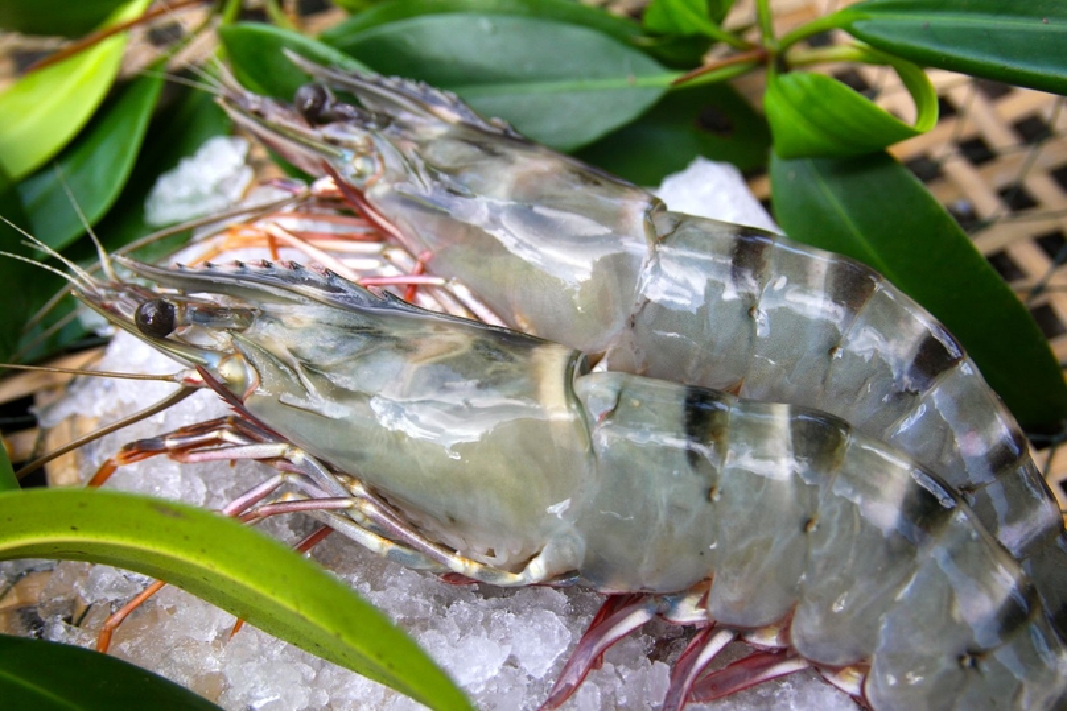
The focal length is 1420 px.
**Question:** the camera and the leaf stem at (725, 65) more than 17 centimeters apart? Format: JSON
**Answer:** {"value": true}

**Question:** What distance separates the ice chunk at (715, 194) from the camera? Give it in cm. Format: JSON
**Answer:** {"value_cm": 29.2}

**Question:** Seen from the camera, which is farther off, pixel (898, 366) or pixel (664, 40)? Format: JSON
**Answer:** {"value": "pixel (664, 40)"}

**Question:** What's the depth to pixel (69, 61)? Give it in cm. Format: JSON
**Answer:** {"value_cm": 30.9}

**Question:** Distance between the green leaf at (523, 71) and the ice chunk at (715, 194) please
Give it in cm. Format: JSON
**Answer:** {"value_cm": 4.8}

**Question:** What's the range from the camera to the green leaf at (523, 71)? Give it in cm. Format: JSON
**Answer:** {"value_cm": 29.8}

